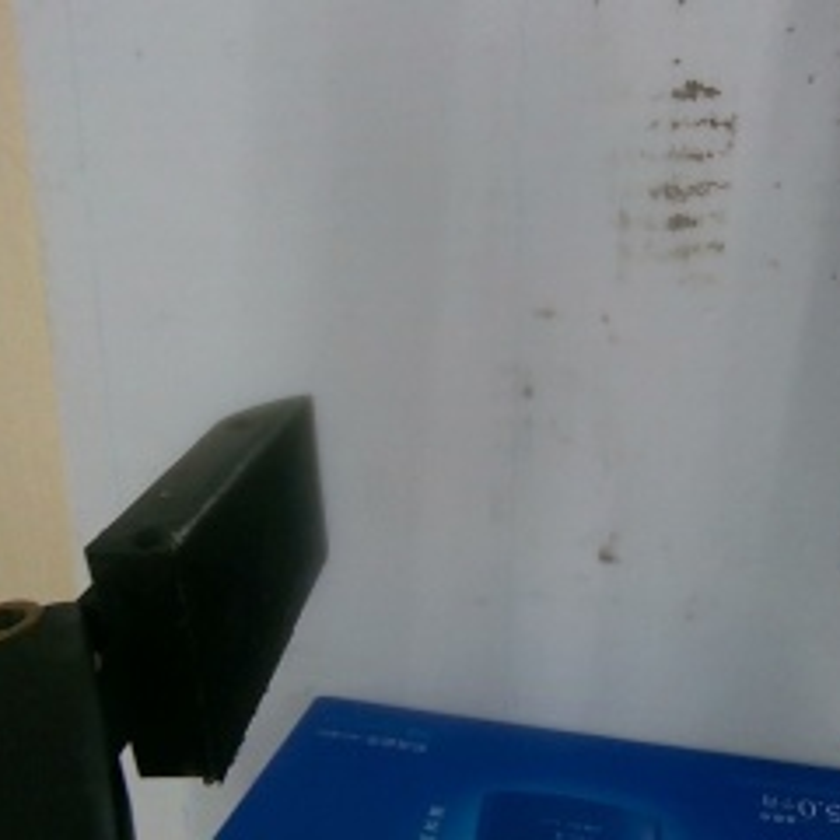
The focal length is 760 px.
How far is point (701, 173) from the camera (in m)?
0.273
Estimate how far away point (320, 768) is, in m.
0.300
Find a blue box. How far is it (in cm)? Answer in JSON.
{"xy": [383, 775], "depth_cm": 29.9}
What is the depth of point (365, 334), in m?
0.305
